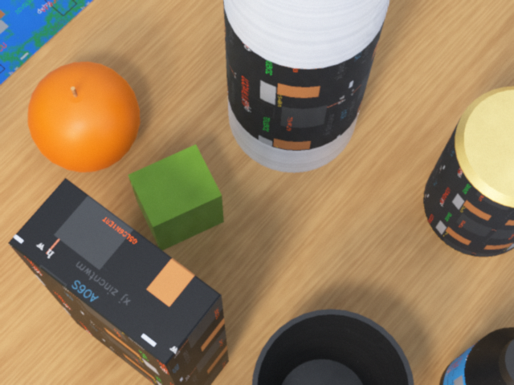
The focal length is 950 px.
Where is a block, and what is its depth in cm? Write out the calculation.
Pixel: (177, 197)
Opposite edges: (143, 213), (214, 180)
Apparent size = √((214 - 143)² + (213 - 180)²) = 78 px
Actual size ≈ 4.7 cm
Depth = focal length × actual size / apparent size = 950 × 4.7 / 78 = 57.2 cm
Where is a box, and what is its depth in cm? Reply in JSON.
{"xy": [124, 289], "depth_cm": 41.9}
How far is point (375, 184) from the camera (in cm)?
63.6
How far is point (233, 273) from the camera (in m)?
0.614
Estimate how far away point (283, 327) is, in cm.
52.6
